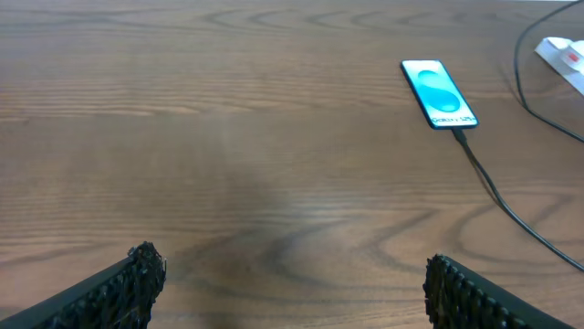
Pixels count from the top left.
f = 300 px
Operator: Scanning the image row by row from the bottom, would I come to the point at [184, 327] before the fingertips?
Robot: Yes.
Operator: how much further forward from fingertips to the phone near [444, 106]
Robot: ~379 mm.
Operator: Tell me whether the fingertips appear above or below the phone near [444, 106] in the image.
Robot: Below.
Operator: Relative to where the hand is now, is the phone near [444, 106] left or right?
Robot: Right.
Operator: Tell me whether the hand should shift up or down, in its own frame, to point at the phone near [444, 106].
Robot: Down.
